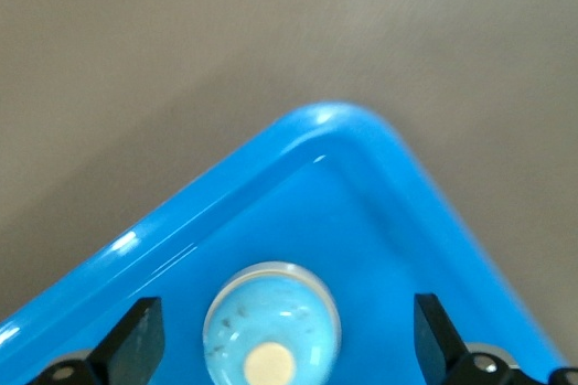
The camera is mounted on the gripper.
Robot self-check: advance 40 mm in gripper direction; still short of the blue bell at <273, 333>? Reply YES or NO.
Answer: NO
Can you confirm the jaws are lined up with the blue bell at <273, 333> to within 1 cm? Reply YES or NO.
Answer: NO
